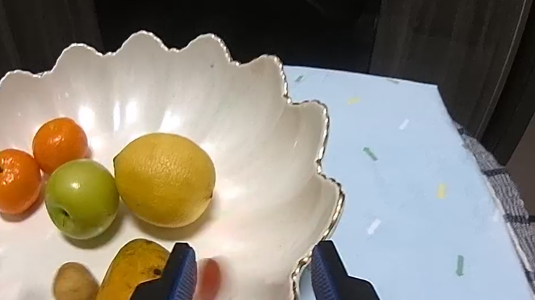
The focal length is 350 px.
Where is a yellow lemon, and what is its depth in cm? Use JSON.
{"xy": [163, 174], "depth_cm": 18.1}
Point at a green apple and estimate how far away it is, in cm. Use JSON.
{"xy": [82, 195], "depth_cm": 18.0}
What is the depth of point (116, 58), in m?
0.275
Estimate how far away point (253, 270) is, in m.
0.174
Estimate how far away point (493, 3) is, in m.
0.523
